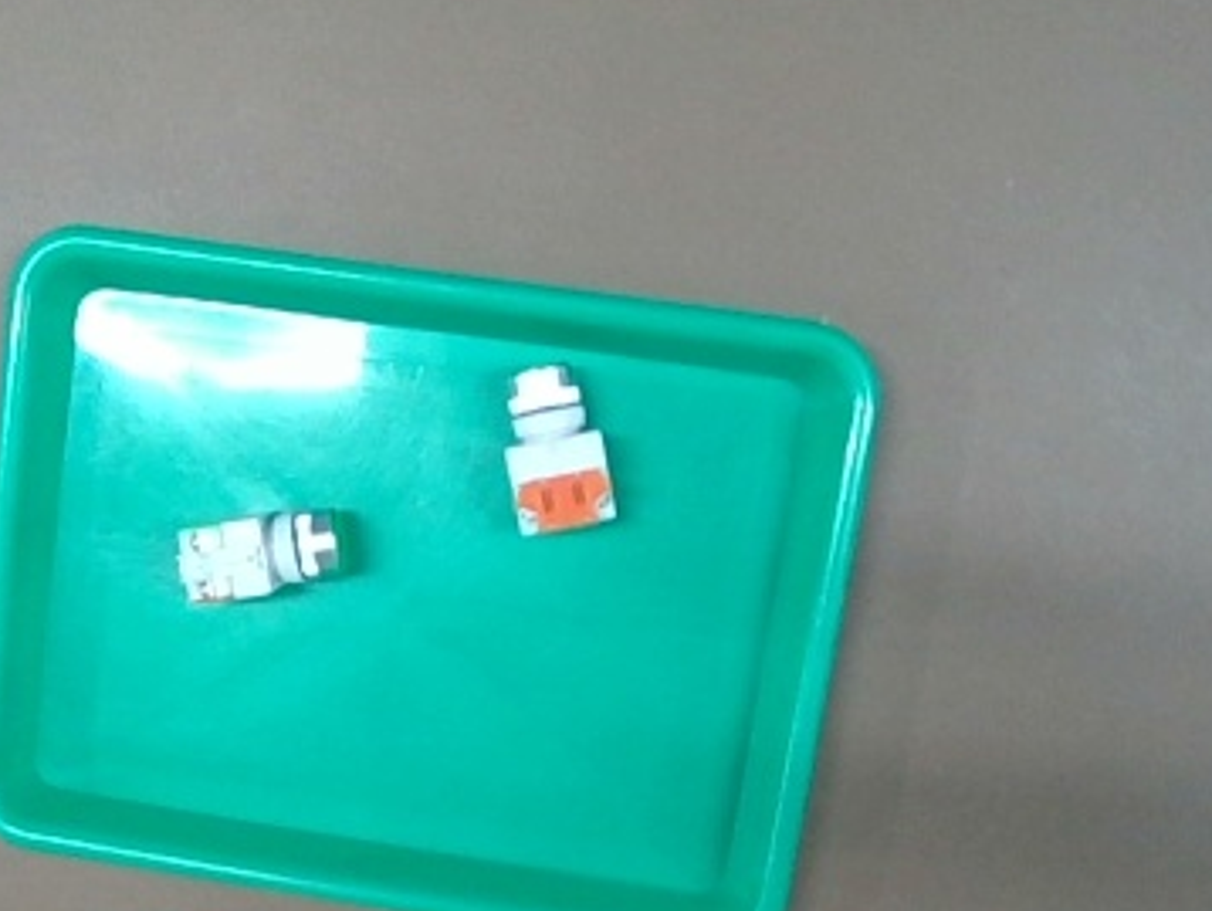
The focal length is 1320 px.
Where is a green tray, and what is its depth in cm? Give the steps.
Position in the image: (550, 733)
Endpoints: (367, 904), (453, 280)
Apparent size = √((453 − 367)² + (904 − 280)²) = 630 px
Actual size ≈ 25.0 cm
Distance from the camera = focal length × actual size / apparent size = 1320 × 25.0 / 630 = 52.4 cm
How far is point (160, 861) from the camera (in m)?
0.540
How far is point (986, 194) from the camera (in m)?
0.500
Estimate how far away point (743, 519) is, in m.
0.522
